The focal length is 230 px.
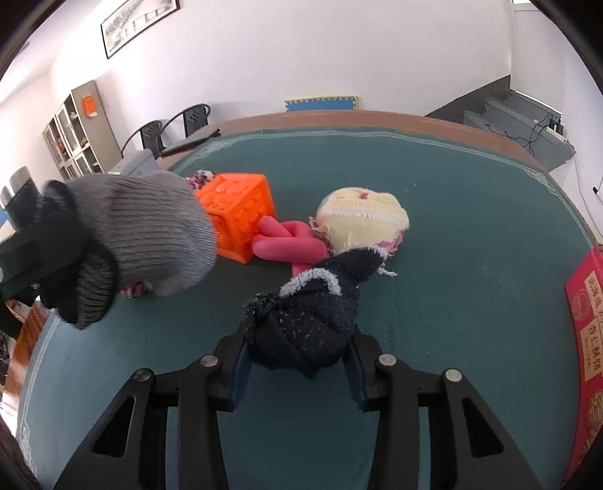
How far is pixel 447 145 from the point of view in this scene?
0.305 metres

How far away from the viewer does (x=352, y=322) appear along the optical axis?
0.090 m

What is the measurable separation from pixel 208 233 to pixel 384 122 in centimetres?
46.3

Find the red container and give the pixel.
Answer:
(588, 302)

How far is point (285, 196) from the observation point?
0.794 feet

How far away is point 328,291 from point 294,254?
0.063m

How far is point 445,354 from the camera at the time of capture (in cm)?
11.0

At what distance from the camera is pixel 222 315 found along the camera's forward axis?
0.153 metres

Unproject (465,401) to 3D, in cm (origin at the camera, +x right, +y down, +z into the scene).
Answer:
(5.6, 4.7, 4.9)

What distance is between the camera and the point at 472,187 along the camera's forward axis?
21.7 cm

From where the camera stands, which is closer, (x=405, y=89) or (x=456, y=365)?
(x=456, y=365)

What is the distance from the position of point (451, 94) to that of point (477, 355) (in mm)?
2047

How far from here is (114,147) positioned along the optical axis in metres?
2.126

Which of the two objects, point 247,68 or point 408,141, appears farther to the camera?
point 247,68

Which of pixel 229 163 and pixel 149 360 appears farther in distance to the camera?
pixel 229 163

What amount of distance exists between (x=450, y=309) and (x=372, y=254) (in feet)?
0.280

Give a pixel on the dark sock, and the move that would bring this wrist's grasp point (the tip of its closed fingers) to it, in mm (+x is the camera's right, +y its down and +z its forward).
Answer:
(309, 320), offset (4, -12, -41)

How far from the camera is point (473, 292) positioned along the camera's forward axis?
0.133 meters

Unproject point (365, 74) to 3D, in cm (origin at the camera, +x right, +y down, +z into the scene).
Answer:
(52.5, -139.5, 128.9)
